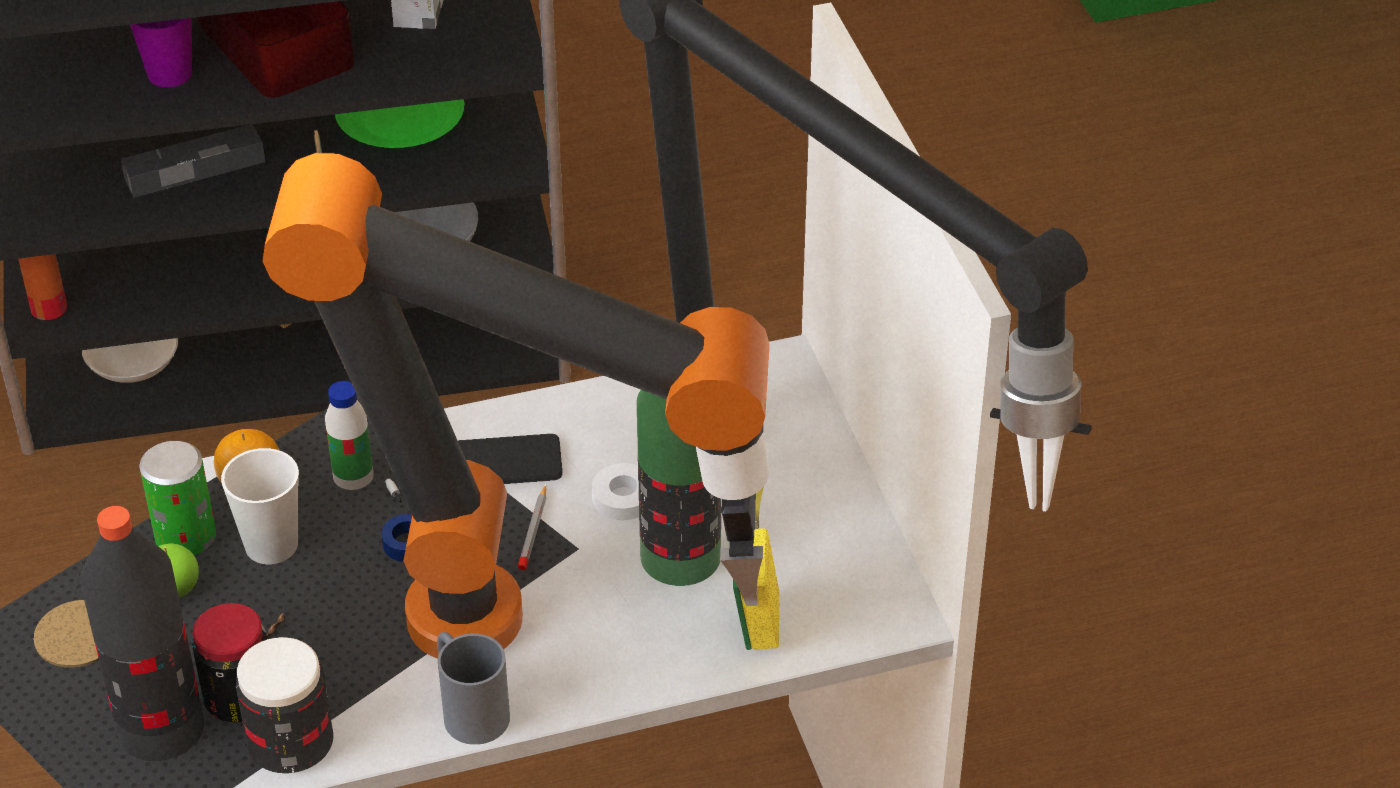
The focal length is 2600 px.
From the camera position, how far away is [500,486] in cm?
267.6

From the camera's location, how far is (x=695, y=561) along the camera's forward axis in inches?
109.38

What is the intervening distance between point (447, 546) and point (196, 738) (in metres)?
0.326

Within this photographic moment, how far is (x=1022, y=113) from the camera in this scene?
454.6cm

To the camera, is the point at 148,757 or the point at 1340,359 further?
the point at 1340,359

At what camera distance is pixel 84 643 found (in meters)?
2.736

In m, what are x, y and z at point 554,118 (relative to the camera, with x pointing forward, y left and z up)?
(3.695, 0.207, 0.391)

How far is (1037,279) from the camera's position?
2.321m

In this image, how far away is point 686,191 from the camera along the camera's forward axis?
2710 millimetres

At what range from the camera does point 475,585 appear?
2.648 metres

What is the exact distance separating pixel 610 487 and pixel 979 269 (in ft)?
1.981

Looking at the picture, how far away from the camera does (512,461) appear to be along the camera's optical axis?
9.595 feet

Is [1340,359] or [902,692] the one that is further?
[1340,359]

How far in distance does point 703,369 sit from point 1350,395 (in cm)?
189.6

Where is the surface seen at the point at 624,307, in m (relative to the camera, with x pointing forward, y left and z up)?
(2.438, 0.071, 0.081)

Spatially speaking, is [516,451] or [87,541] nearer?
[516,451]

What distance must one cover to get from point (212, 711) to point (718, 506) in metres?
0.565
